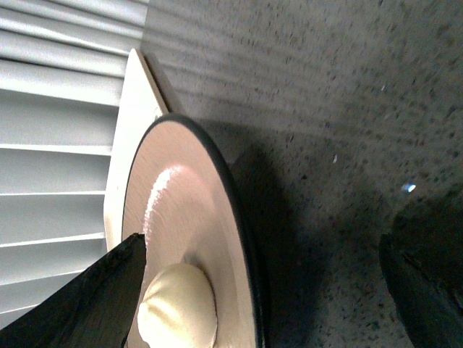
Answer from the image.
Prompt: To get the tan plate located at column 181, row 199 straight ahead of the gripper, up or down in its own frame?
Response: down

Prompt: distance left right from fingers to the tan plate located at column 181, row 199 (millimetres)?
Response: left 46 mm

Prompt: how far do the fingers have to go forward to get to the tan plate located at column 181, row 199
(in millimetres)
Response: around 105 mm

